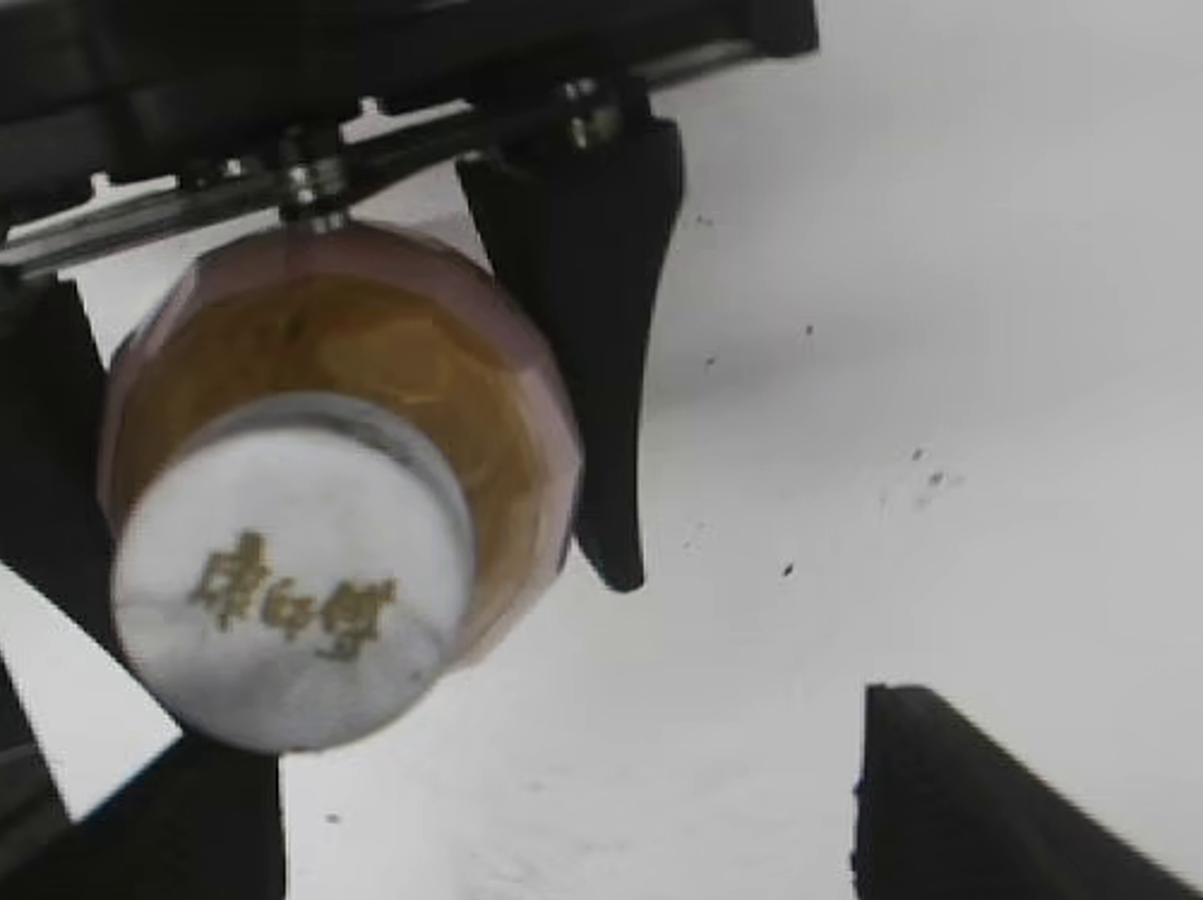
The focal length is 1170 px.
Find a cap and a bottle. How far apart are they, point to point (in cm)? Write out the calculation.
Cap: pixel (294, 562), depth ≈ 10.2 cm
Bottle: pixel (342, 445), depth ≈ 10.2 cm
Difference in the image plane ≈ 1.1 cm
Depth difference = 10.2 - 10.2 = 0.0 cm
Straight-line distance = √(difference in the image plane² + depth difference²) = √(1.1² + 0.0²) = 1.1 cm
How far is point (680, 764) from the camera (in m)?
0.35
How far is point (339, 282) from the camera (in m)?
0.14
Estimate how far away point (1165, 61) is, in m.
0.33
